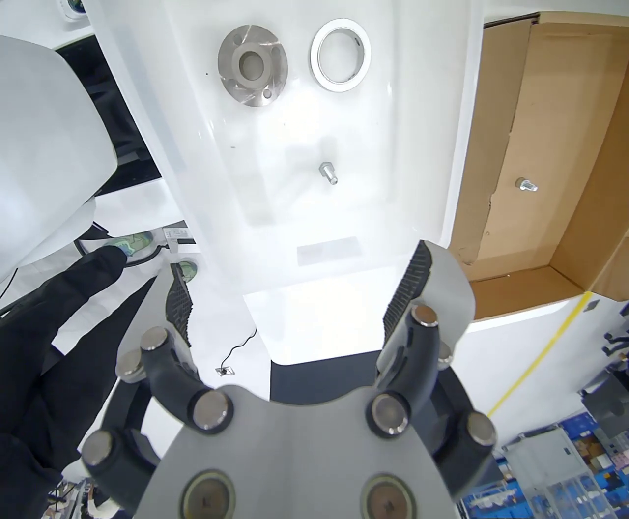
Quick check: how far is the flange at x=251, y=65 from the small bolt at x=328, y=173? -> roughly 0.108 meters
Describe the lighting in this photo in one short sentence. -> The lighting is very bright, leaving the white surfaces close to washed out.
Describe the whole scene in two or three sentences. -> A two-fingered gripper points at a workspace with a white bin holding a few metal parts and an open cardboard box beside it. A person's dark-clothed legs are visible on the left. Blue containers and other items can be seen in the background at the lower right.
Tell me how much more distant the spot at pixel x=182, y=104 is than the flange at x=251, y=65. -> roughly 0.028 meters
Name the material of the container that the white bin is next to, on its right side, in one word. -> Cardboard
